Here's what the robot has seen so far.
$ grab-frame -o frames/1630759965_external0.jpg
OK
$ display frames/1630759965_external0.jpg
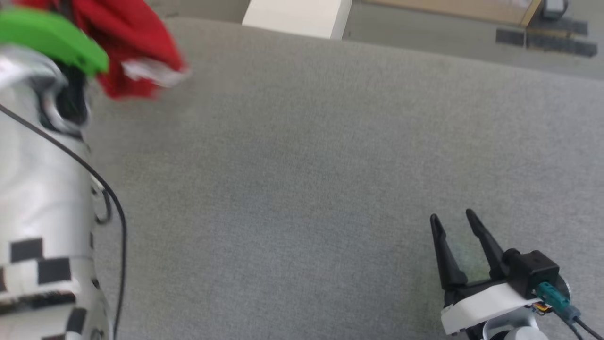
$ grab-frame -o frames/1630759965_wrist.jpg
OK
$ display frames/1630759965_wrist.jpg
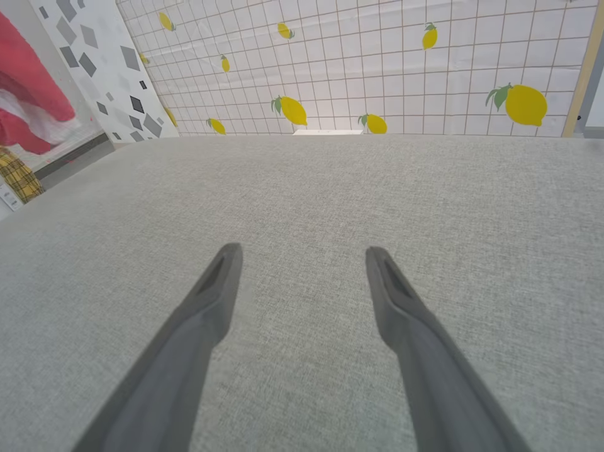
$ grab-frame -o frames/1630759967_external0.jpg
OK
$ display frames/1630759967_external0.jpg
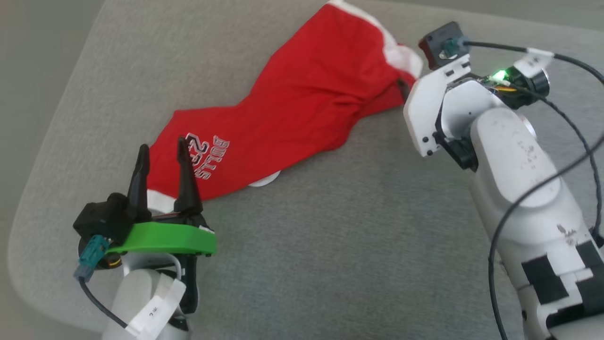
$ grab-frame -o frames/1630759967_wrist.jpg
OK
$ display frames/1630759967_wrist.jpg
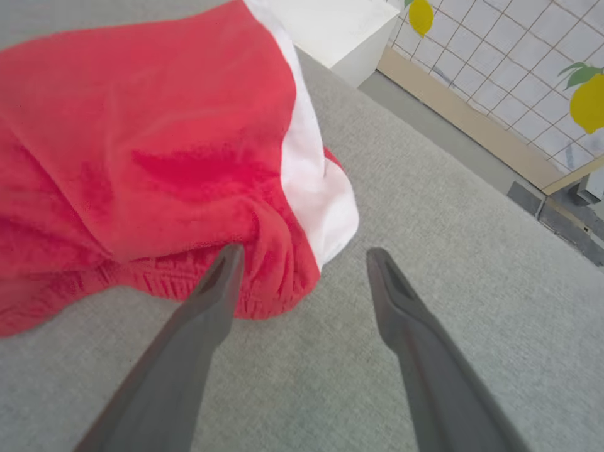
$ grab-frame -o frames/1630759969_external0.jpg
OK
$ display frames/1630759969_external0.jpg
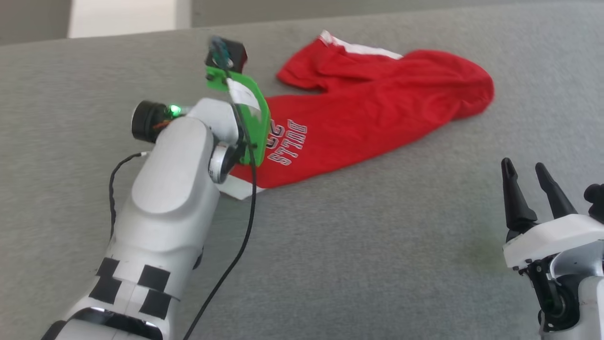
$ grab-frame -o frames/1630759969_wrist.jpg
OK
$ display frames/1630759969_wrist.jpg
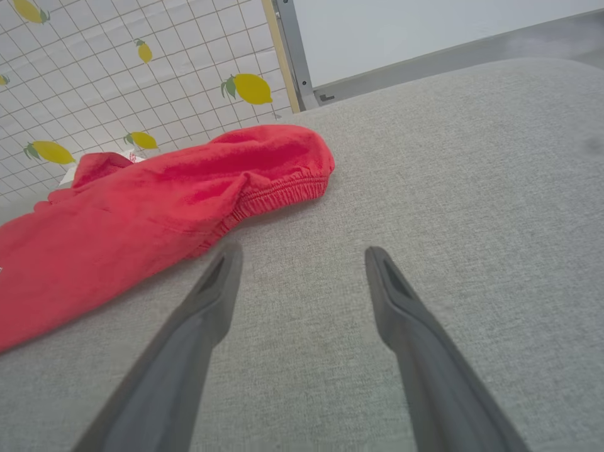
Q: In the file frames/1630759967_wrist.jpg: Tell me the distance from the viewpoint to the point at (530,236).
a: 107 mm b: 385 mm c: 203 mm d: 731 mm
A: c: 203 mm
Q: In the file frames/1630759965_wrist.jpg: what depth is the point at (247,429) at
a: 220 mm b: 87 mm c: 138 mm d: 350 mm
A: c: 138 mm
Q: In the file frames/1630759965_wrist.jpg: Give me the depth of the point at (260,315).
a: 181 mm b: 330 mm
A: a: 181 mm
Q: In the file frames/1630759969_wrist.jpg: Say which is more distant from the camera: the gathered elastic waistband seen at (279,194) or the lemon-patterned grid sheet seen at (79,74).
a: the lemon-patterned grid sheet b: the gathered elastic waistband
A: a: the lemon-patterned grid sheet
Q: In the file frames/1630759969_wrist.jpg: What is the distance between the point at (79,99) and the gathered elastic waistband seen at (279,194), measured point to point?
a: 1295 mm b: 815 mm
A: b: 815 mm
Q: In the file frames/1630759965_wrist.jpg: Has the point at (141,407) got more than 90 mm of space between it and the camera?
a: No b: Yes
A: a: No
